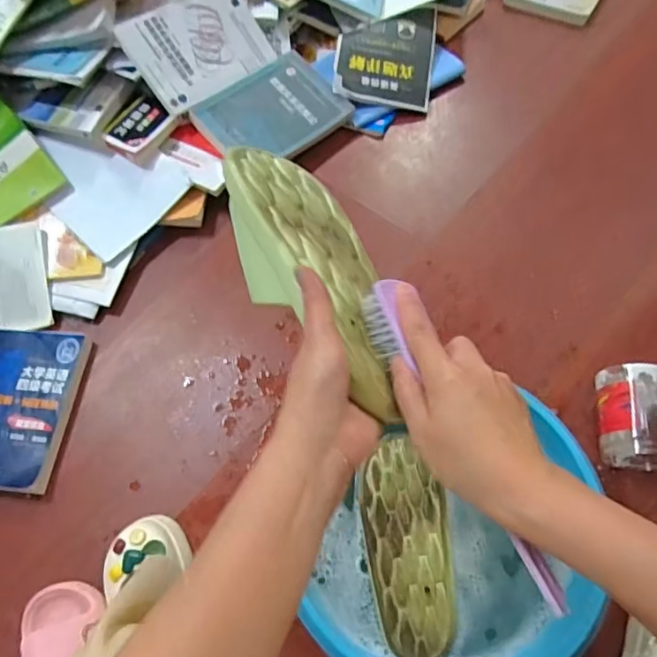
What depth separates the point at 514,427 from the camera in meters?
0.33

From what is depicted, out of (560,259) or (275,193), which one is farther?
(560,259)

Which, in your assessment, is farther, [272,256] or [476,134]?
[476,134]

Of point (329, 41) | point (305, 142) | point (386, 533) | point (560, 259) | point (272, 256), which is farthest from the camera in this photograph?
point (329, 41)

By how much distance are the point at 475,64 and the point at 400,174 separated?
13.54 inches

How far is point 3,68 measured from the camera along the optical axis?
0.96 m

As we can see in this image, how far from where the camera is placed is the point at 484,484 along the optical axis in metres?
0.31

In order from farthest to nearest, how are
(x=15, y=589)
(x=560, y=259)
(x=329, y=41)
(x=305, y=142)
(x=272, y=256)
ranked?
(x=329, y=41) → (x=305, y=142) → (x=560, y=259) → (x=15, y=589) → (x=272, y=256)

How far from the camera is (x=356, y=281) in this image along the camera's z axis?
428 millimetres

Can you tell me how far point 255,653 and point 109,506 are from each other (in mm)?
607

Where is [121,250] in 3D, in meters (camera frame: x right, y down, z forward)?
(-0.363, -0.137, 0.957)

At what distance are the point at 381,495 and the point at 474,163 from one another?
2.157 ft

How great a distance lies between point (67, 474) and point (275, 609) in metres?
0.65

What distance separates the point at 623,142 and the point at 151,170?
88.9 centimetres

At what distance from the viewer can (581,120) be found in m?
1.06

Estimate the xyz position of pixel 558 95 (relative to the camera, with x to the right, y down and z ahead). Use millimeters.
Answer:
(460, -466, 1093)

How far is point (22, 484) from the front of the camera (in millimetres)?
800

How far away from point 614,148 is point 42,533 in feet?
3.85

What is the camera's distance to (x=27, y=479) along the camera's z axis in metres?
0.80

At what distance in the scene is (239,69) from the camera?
3.474ft

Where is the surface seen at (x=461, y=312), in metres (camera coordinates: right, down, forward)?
(0.218, -0.027, 0.895)

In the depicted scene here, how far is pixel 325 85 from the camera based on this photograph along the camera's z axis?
1.06 meters
